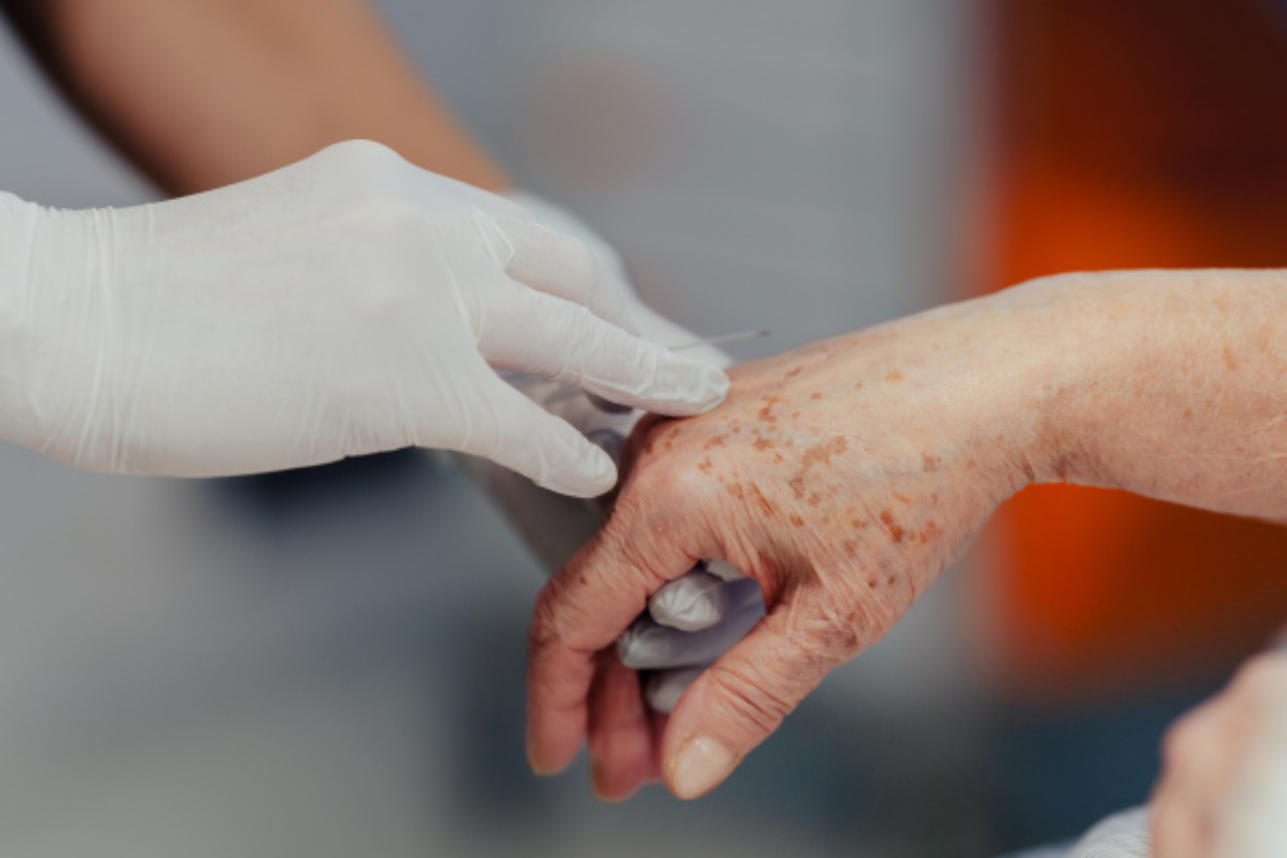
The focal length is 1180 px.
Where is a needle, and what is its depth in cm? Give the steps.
Position in the image: (721, 339)
Edges: (670, 348), (766, 331)
Span in the image = √((766 − 670)² + (348 − 331)²) = 97 px
Real span ≈ 3.0 cm
Distance = focal length × real span ÷ span in the image = 1180 × 3.0 ÷ 97 = 36.5 cm
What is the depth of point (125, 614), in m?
0.460
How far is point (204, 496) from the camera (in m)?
0.475
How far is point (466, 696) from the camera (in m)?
0.482
